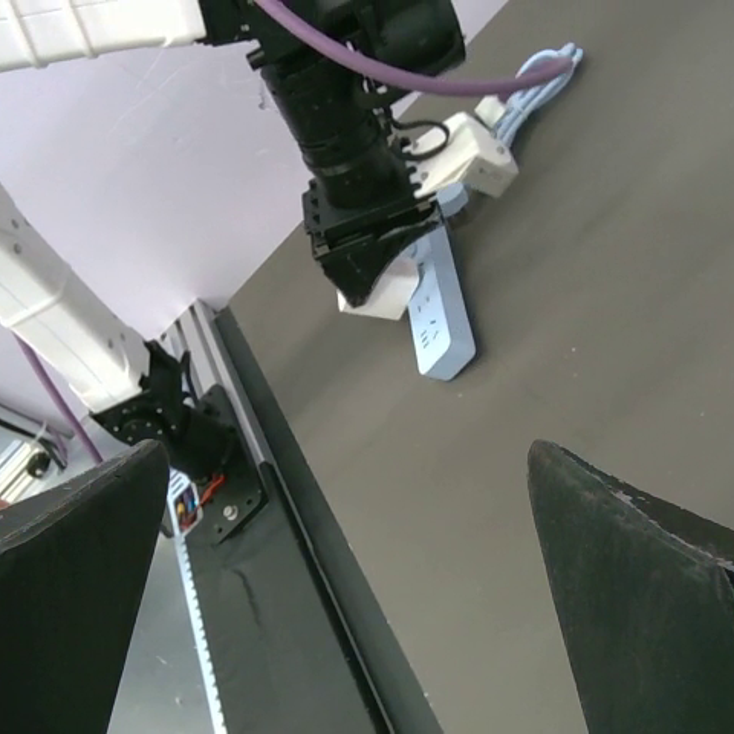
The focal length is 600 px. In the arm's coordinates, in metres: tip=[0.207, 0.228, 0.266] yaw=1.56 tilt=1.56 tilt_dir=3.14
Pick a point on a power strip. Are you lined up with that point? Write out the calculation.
Power strip: pixel (445, 347)
Spot straight below the gripper: (635, 660)
Error right in the picture ≈ -0.069 m
Error up in the picture ≈ 0.226 m
Picture right, in the arm's axes = (cos(yaw), sin(yaw)) = (cos(1.56), sin(1.56)) = (0.011, 1.000)
Picture up, in the arm's axes = (-sin(yaw), cos(yaw)) = (-1.000, 0.011)
Move = error right × picture right + error up × picture up = -0.069 × (0.011, 1.000) + 0.226 × (-1.000, 0.011) = (-0.227, -0.067) m
New position = tip + move = (0.207, 0.228) + (-0.227, -0.067) = (-0.020, 0.161) m
Distance to move = √((-0.227)² + (-0.067)²) = 0.237 m
Lined up (within 0.02 m)? 0.237 ≥ 0.02, so no
